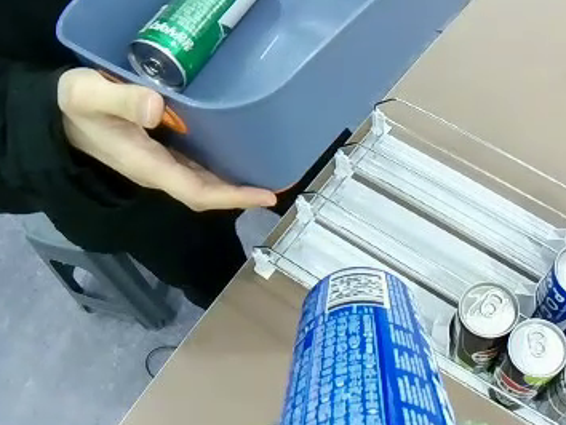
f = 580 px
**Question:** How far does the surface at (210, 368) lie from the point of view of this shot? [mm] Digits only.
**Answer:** 593

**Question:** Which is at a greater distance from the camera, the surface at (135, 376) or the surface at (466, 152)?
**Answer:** surface at (135, 376)

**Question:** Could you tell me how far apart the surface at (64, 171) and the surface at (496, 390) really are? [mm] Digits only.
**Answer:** 421

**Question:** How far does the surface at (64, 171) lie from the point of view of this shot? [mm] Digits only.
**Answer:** 392

